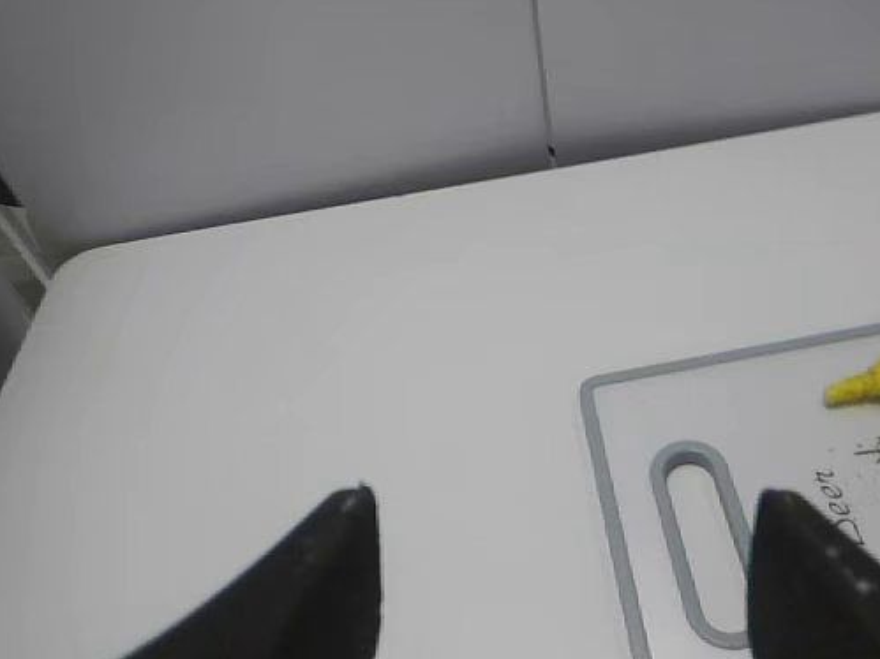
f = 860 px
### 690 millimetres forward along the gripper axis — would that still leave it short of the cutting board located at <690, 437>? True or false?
false

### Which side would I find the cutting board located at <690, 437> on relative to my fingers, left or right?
right

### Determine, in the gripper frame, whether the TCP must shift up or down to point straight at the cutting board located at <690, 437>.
down

